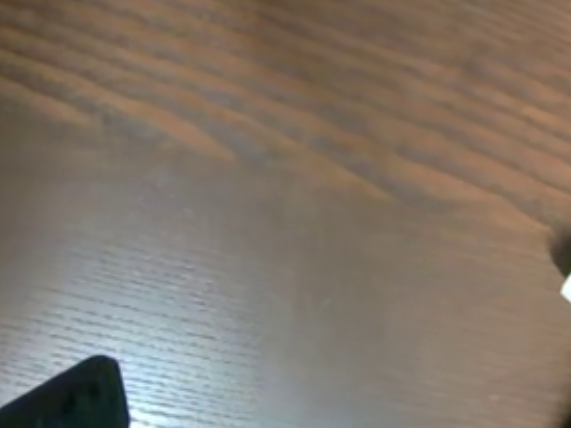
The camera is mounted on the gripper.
camera-to-spot at pixel (x=233, y=391) distance (inches) = 13
depth at the spot at pixel (x=61, y=88) (inches) = 12
the spot at pixel (x=547, y=3) depth (from camera) (inches) = 12
distance from the spot at pixel (x=61, y=88) to the spot at pixel (x=233, y=391) (inches) = 6
